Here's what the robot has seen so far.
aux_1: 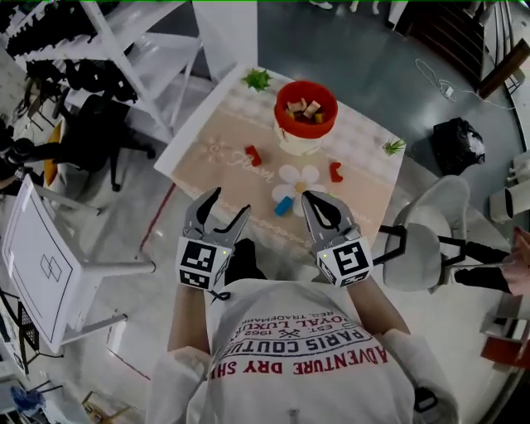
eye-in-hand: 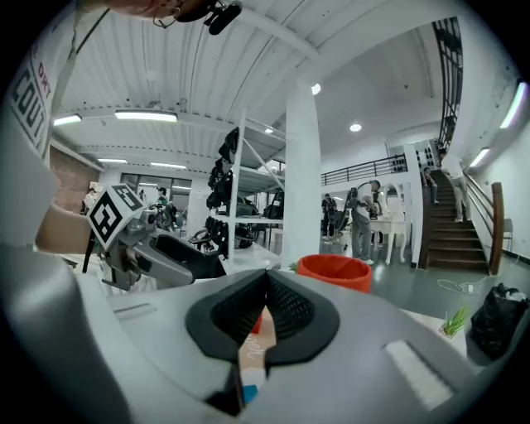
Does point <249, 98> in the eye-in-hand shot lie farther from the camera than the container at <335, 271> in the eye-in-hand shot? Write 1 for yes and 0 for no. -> 1
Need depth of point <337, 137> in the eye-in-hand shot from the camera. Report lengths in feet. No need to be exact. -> 19
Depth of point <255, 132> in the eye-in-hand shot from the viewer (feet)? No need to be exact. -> 4
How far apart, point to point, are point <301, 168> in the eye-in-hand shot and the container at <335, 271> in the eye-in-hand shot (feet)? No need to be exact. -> 3
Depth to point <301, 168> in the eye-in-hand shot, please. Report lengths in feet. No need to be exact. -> 3
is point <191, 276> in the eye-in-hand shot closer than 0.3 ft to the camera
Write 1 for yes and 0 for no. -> 0
